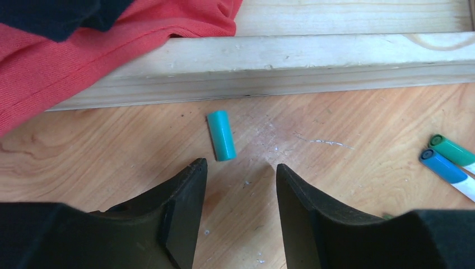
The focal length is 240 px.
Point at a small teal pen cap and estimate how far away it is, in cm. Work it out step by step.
Location: (218, 120)
Edge pixels: (216, 111), (227, 159)
Size in the image = sqrt((227 - 216)^2 + (159 - 111)^2) = 49 px
Actual size: about 3.0 cm
Distance from the camera = focal length * actual size / size in the image = 240 * 3.0 / 49 = 14.7 cm
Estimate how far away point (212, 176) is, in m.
0.153
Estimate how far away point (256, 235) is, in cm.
15.4
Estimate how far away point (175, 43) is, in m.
0.102
